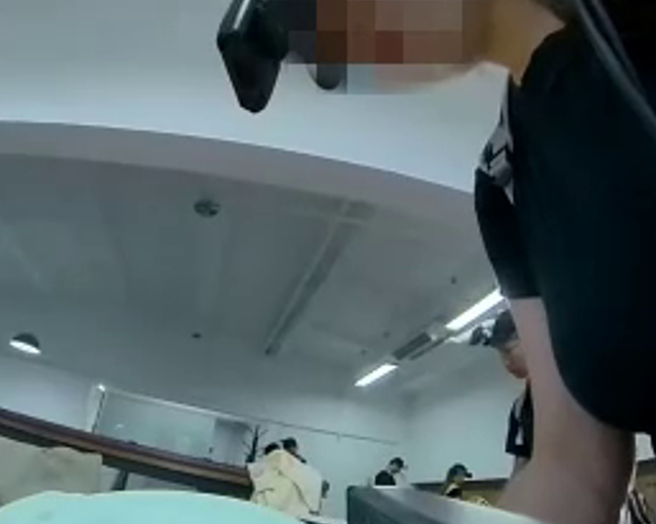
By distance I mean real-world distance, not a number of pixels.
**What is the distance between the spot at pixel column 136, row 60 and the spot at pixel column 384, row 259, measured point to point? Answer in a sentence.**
The Euclidean distance from the spot at pixel column 136, row 60 to the spot at pixel column 384, row 259 measures 3.07 meters.

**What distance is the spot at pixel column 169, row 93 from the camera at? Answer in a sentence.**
The camera's distance to the spot at pixel column 169, row 93 comes out to 1.55 meters.

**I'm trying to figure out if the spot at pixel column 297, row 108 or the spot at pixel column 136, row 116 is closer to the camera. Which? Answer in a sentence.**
Weighing the spot at pixel column 297, row 108 against the spot at pixel column 136, row 116 for camera distance, the nearer is the spot at pixel column 136, row 116.

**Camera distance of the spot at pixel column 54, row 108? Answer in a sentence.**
Judging by eye, the spot at pixel column 54, row 108 is 1.33 meters from the camera.

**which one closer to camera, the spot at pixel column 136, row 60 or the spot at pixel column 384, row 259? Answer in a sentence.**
Between the spot at pixel column 136, row 60 and the spot at pixel column 384, row 259, the one more in the foreground is the spot at pixel column 136, row 60.

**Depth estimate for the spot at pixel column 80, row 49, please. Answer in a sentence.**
Seen from the camera, the spot at pixel column 80, row 49 lies at a depth of 1.59 meters.

